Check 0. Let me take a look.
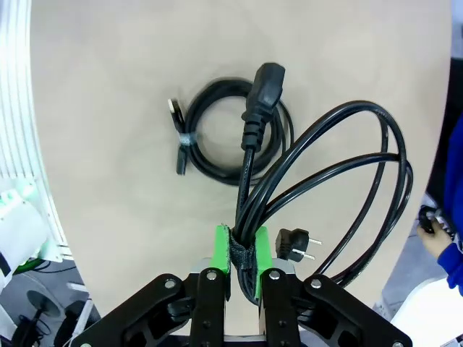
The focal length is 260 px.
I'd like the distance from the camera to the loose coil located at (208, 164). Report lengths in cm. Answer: 30.7
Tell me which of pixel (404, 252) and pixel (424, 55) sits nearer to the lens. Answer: pixel (424, 55)
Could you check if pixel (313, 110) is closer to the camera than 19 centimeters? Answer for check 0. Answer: No
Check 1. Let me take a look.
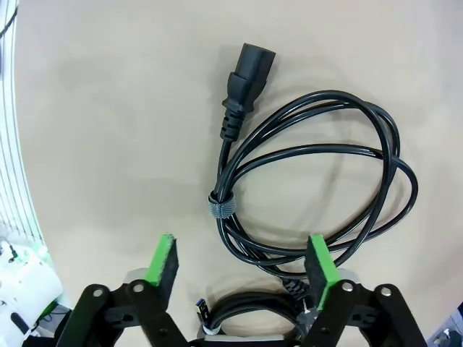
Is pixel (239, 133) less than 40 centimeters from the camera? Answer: Yes
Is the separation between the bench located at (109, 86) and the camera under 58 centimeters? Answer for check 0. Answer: Yes
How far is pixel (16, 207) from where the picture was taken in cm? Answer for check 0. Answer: 45.1
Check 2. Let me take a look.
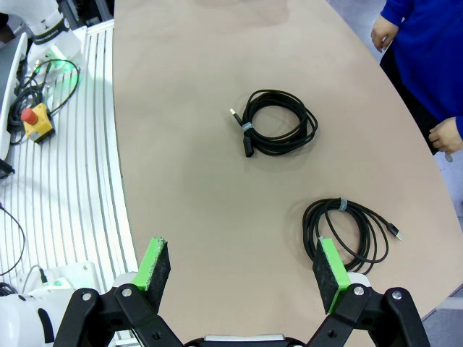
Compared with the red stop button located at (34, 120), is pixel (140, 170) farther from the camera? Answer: No
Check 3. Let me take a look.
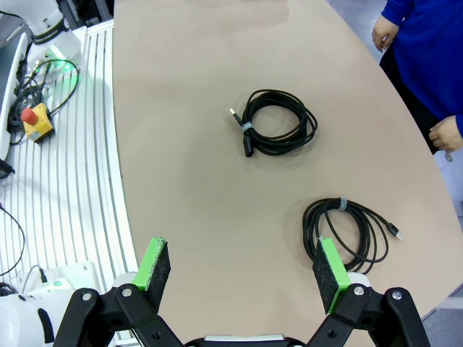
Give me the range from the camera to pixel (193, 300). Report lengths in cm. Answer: 35.0
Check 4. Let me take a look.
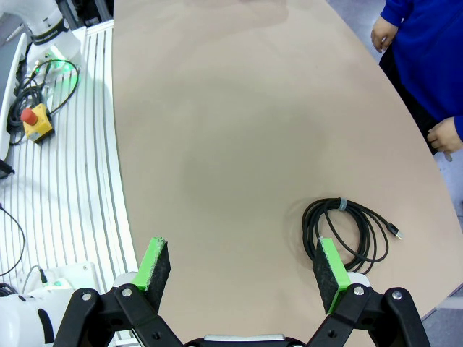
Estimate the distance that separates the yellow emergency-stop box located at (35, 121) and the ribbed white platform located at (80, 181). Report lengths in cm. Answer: 22.1
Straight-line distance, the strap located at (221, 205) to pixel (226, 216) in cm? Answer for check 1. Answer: 1.1
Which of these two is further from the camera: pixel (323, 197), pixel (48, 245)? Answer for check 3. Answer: pixel (48, 245)
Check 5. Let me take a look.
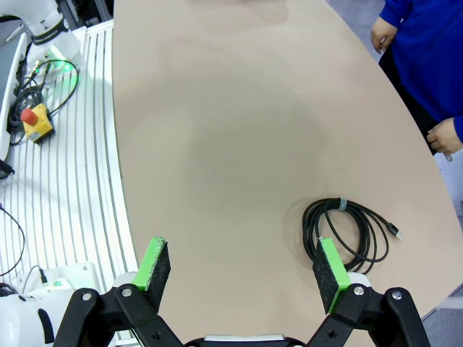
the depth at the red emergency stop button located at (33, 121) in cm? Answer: 53.6
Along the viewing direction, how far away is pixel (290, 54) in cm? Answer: 51.4
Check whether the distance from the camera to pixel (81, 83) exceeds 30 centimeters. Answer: Yes
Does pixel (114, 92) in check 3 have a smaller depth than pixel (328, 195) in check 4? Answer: No
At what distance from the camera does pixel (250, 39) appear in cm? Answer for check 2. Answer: 52.8
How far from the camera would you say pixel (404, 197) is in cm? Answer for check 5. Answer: 40.8
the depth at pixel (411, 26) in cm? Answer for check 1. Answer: 13.1
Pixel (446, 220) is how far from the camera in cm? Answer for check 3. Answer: 39.0
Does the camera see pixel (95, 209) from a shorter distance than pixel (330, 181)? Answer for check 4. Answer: No
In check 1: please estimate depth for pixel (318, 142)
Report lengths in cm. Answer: 17.8
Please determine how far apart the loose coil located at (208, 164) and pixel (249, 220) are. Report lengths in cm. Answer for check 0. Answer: 17.5
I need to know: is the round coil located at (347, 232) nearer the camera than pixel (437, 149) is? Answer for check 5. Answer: Yes
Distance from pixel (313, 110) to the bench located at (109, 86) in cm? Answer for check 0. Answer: 24.5
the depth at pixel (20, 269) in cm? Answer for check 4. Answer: 47.7
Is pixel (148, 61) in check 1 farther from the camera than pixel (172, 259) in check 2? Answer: No
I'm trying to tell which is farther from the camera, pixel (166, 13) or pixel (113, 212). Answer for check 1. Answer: pixel (113, 212)
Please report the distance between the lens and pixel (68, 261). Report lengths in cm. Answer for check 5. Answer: 49.1
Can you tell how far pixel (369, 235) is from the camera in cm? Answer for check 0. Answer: 38.6
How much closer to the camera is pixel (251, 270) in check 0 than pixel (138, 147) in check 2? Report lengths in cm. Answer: 28.3
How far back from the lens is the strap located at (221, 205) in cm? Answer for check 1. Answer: 18.0
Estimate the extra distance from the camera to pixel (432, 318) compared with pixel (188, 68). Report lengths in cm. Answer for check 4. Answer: 56.6
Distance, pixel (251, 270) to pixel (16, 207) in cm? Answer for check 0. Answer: 58.9
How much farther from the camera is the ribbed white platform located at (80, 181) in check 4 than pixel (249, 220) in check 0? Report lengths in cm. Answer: 42.1
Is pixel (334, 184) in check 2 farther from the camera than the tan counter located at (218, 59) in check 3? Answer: No
